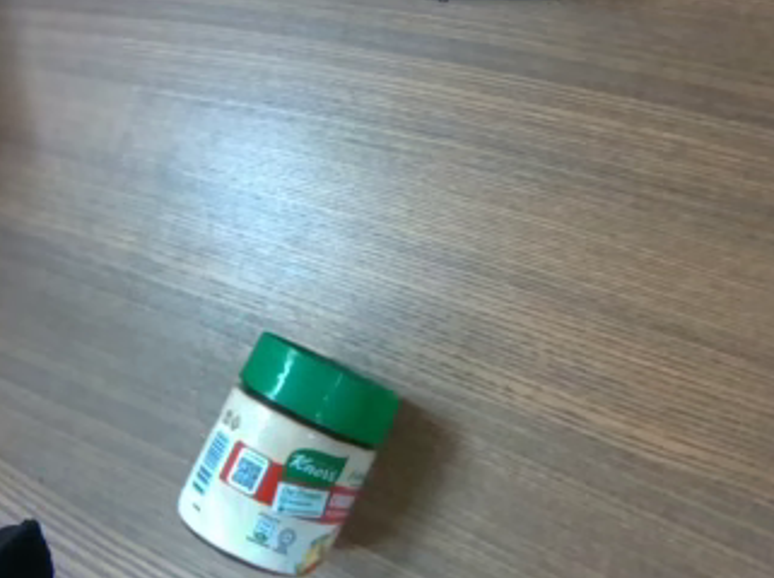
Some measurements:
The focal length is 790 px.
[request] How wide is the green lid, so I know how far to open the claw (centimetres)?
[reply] about 2.5 cm
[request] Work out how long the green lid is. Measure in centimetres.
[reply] about 6.3 cm
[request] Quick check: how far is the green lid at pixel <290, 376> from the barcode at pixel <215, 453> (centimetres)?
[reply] about 4.4 cm
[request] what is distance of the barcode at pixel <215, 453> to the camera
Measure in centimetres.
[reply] about 30.8 cm
